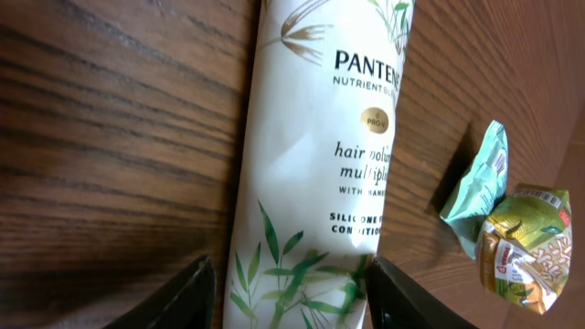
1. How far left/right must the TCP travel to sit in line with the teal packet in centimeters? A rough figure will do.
right by 14
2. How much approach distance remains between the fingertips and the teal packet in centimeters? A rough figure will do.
12
